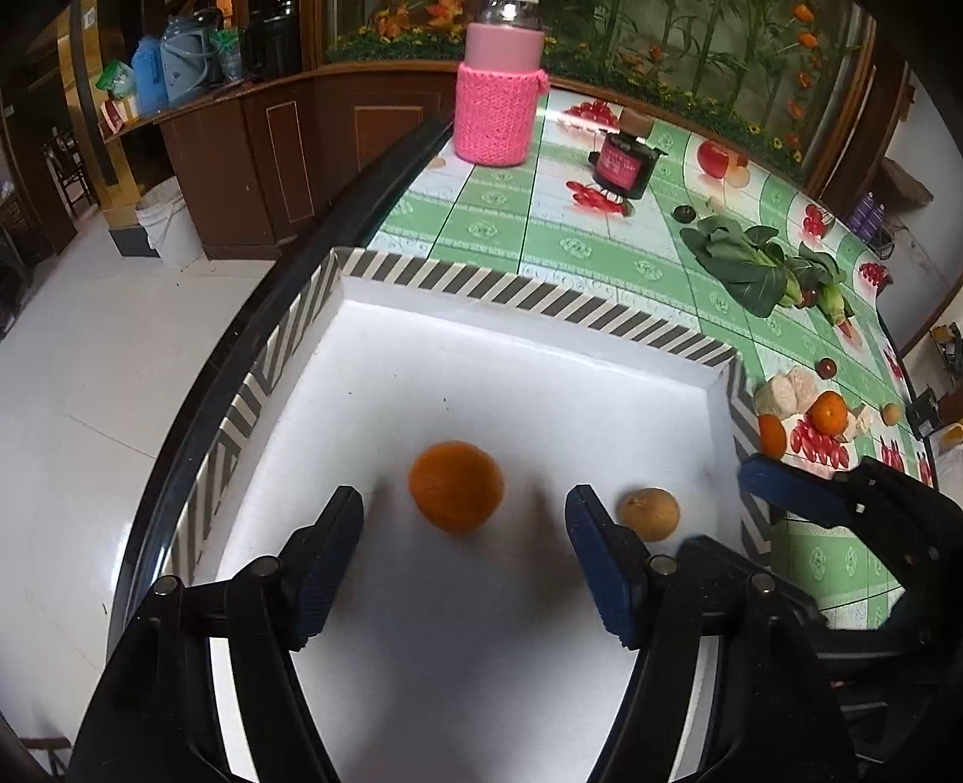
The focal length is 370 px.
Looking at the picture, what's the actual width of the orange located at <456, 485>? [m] 0.033 meters
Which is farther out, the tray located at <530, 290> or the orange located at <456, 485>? the tray
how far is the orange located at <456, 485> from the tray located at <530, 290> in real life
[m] 0.102 meters
